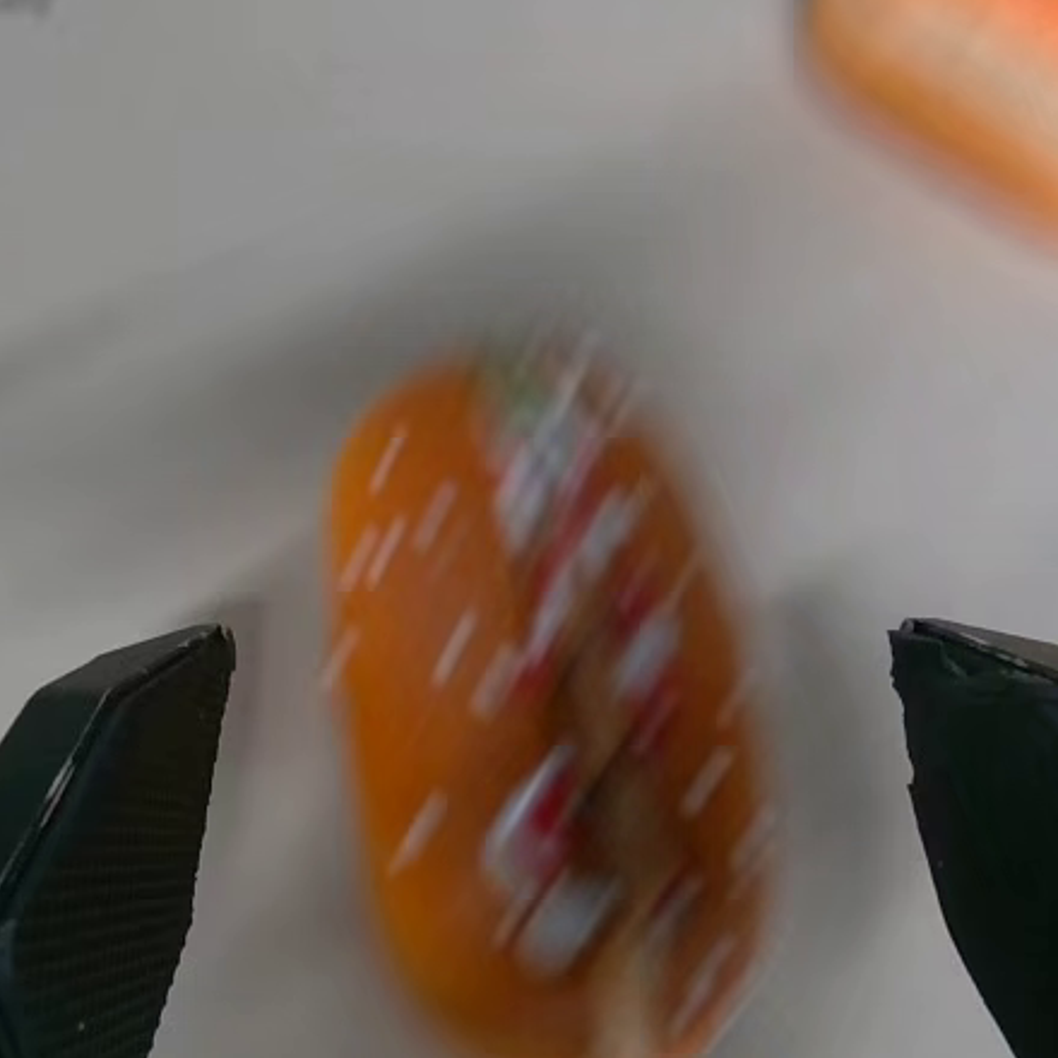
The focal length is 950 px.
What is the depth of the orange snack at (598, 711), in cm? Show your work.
True size ≈ 4.1 cm
Endpoints: (355, 762), (739, 683)
Size in pixels = √((739 - 355)² + (762 - 683)²) = 392 px
Distance from the camera = focal length × true size / size in pixels = 950 × 4.1 / 392 = 9.9 cm
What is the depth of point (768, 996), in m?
0.095
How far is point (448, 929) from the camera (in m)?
0.089
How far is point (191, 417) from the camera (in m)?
0.117
